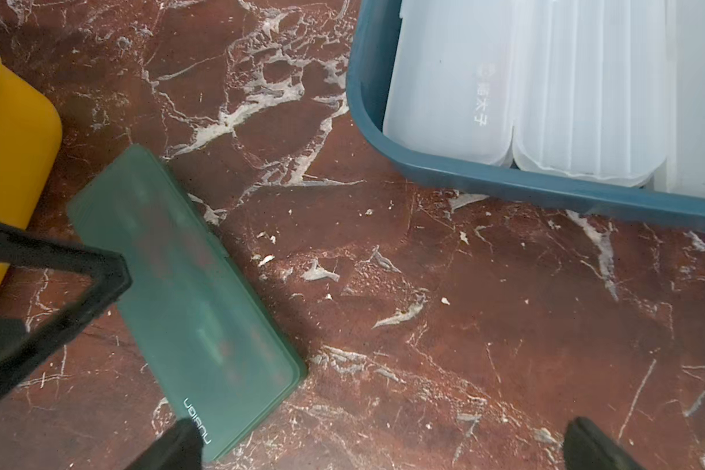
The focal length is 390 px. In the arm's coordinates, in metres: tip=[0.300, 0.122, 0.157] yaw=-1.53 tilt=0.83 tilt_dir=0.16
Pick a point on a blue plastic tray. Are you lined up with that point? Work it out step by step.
Blue plastic tray: at (536, 190)
Where the gripper would land if lowered vertically: (412, 401)
Offset right in the picture ~ 0.066 m
Offset up in the picture ~ 0.091 m
Picture right, in the arm's axes = (cos(yaw), sin(yaw)) = (cos(-1.53), sin(-1.53)) = (0.041, -0.999)
Picture up, in the arm's axes = (-sin(yaw), cos(yaw)) = (0.999, 0.041)
Move = offset right * picture right + offset up * picture up = 0.066 * (0.041, -0.999) + 0.091 * (0.999, 0.041) = (0.094, -0.062) m
Goal = tip + move = (0.300, 0.122) + (0.094, -0.062) = (0.394, 0.060) m
Distance to move = sqrt(0.094**2 + (-0.062)**2) = 0.113 m
Lined up (within 0.02 m)? 0.113 >= 0.02, so no
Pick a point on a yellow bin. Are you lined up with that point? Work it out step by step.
Yellow bin: at (3, 156)
Where the gripper would land if lowered vertically: (412, 401)
Offset right in the picture ~ -0.275 m
Offset up in the picture ~ 0.144 m
Picture right, in the arm's axes = (cos(yaw), sin(yaw)) = (cos(-1.53), sin(-1.53)) = (0.041, -0.999)
Picture up, in the arm's axes = (-sin(yaw), cos(yaw)) = (0.999, 0.041)
Move = offset right * picture right + offset up * picture up = -0.275 * (0.041, -0.999) + 0.144 * (0.999, 0.041) = (0.133, 0.281) m
Goal = tip + move = (0.300, 0.122) + (0.133, 0.281) = (0.433, 0.403) m
Distance to move = sqrt(0.133**2 + 0.281**2) = 0.311 m
Lined up (within 0.02 m)? 0.311 >= 0.02, so no
